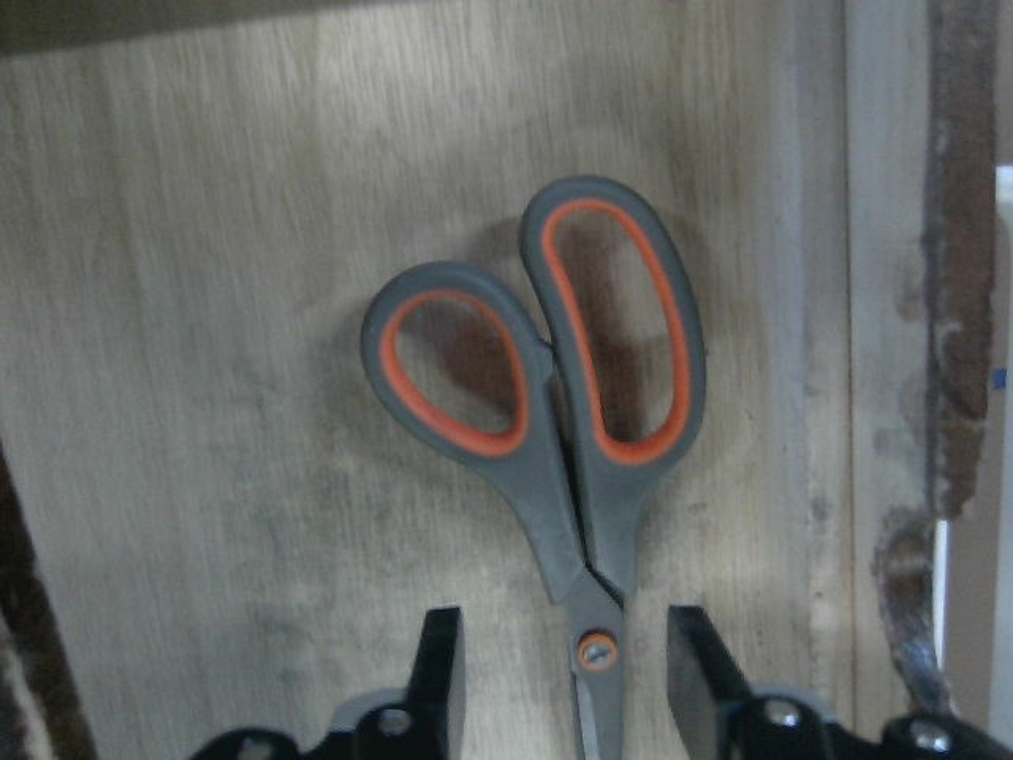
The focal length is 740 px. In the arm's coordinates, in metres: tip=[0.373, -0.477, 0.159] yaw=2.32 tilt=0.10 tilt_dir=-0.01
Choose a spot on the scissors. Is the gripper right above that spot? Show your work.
Scissors: pixel (581, 534)
Spot straight below the gripper: (564, 579)
Offset right in the picture ~ 0.005 m
Offset up in the picture ~ 0.012 m
Picture right, in the arm's axes = (cos(yaw), sin(yaw)) = (cos(2.32), sin(2.32)) = (-0.681, 0.732)
Picture up, in the arm's axes = (-sin(yaw), cos(yaw)) = (-0.732, -0.681)
Move = offset right * picture right + offset up * picture up = 0.005 * (-0.681, 0.732) + 0.012 * (-0.732, -0.681) = (-0.012, -0.005) m
Target = tip + move = (0.373, -0.477) + (-0.012, -0.005) = (0.361, -0.482) m
Length of the move = sqrt((-0.012)**2 + (-0.005)**2) = 0.013 m
Lined up (within 0.02 m)? 0.013 < 0.02, so yes
